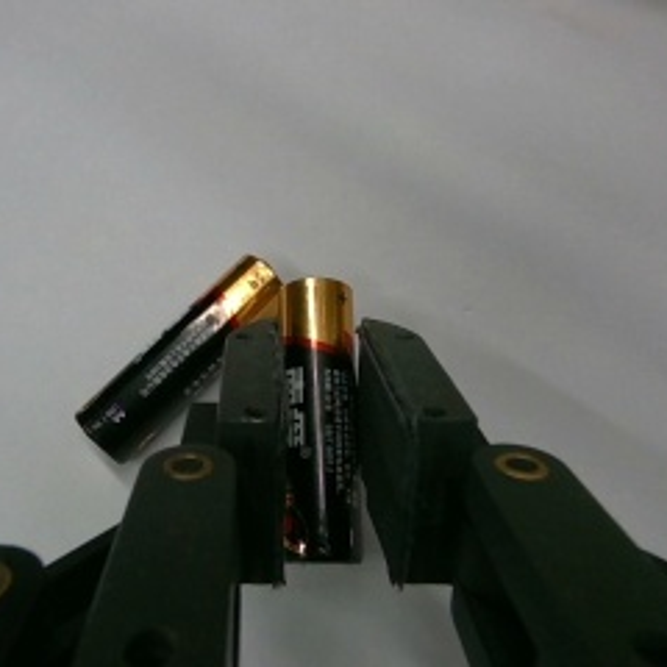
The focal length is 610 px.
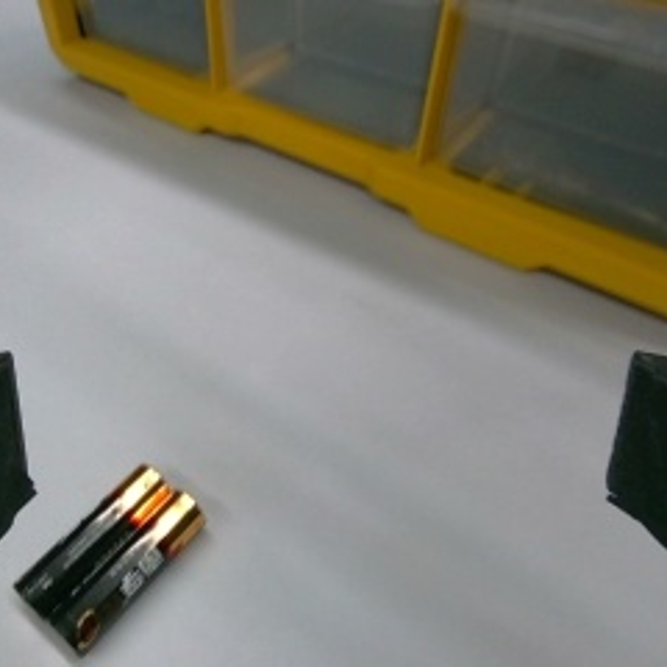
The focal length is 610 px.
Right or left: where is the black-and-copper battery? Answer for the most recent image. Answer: Left
